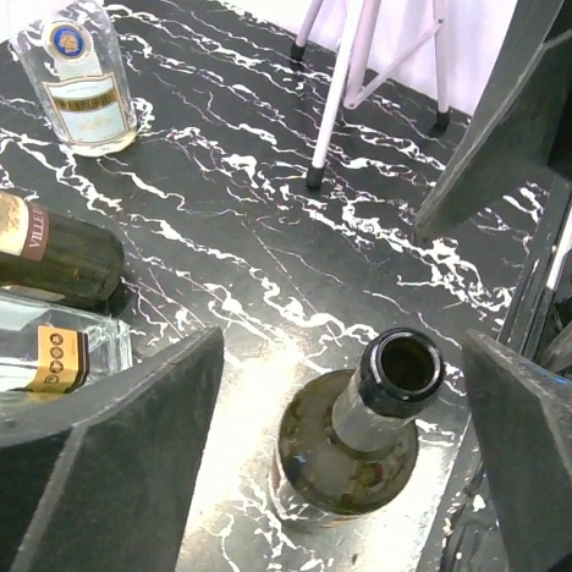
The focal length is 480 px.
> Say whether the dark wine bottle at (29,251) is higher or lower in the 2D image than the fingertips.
Higher.
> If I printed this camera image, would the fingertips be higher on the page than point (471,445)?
Yes.
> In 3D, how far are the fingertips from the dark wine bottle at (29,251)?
31.8 cm.
